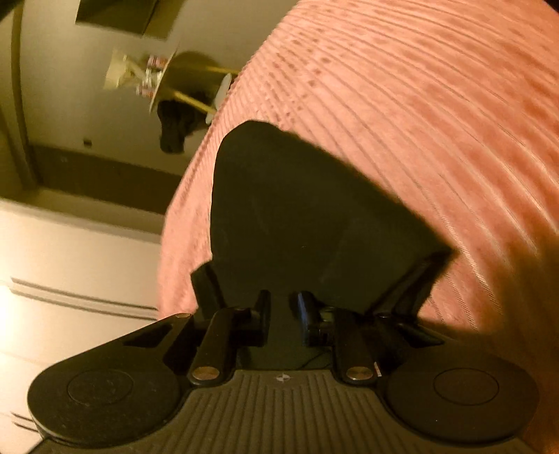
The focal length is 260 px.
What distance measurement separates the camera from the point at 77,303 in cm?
117.5

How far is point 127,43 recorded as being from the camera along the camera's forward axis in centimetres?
126.1

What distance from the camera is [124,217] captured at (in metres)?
2.875

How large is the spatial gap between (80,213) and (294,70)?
10.950 feet

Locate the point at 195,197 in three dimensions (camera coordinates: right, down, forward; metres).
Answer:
(-0.158, -0.081, 0.469)

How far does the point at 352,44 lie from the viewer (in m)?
0.165

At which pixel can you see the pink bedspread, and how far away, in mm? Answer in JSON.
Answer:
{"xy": [419, 104], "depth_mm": 115}

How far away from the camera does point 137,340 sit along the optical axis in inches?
2.70

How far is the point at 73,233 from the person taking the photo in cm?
132.4

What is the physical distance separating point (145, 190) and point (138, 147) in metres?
0.624

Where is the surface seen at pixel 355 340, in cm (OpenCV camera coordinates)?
(2.2, 3.0, 7.1)

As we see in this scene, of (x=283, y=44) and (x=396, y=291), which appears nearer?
(x=396, y=291)

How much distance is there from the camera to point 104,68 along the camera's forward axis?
139.7 centimetres

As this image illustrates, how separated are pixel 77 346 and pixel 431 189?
1670mm

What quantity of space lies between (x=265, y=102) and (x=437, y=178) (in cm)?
25.0

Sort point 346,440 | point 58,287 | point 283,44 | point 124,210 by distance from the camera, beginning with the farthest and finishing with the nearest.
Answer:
point 124,210
point 58,287
point 283,44
point 346,440

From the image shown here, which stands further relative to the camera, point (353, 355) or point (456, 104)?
point (456, 104)

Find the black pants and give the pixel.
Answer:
[297,209]

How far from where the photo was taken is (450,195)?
0.328 feet
